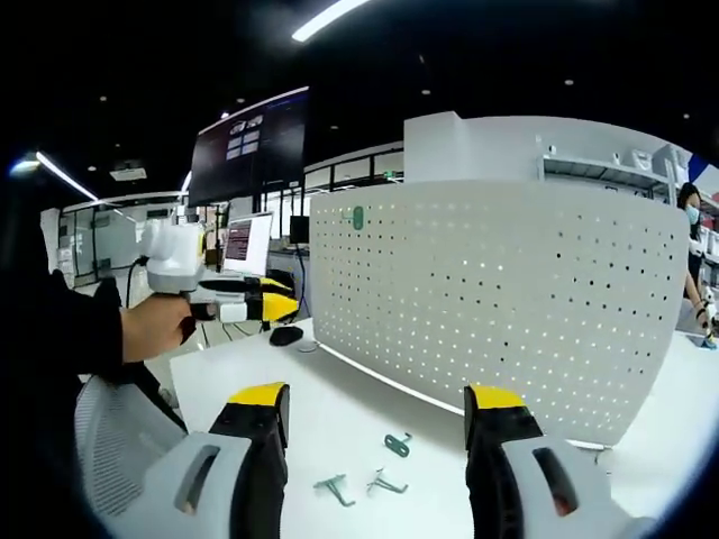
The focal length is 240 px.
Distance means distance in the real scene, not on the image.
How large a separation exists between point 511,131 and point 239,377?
3.169m

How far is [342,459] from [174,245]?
1.081 feet

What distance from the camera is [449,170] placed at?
2.604 metres

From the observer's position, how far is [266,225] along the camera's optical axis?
2.465 feet

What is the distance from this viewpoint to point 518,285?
0.265 meters

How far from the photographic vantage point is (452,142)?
8.246 feet

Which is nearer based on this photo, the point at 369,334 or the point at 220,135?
the point at 369,334

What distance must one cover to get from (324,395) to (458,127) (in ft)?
10.365

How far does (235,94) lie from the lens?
1774 millimetres

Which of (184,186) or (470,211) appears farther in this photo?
(184,186)

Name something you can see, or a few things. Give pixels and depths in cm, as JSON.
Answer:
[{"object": "table", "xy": [337, 410], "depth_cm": 35.7}, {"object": "pegboard", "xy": [494, 302], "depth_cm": 28.9}]

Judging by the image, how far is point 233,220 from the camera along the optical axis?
2.882 feet

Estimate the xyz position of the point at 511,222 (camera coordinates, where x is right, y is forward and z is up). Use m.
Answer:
(0.175, 0.260, 0.067)

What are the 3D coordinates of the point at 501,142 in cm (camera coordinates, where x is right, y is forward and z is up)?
(150.7, 218.1, 158.0)

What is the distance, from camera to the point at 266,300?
24.6cm

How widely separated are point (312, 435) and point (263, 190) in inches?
26.55

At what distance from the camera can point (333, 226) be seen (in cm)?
48.2

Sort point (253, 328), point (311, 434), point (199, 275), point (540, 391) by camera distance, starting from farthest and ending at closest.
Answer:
point (253, 328) > point (311, 434) > point (540, 391) > point (199, 275)
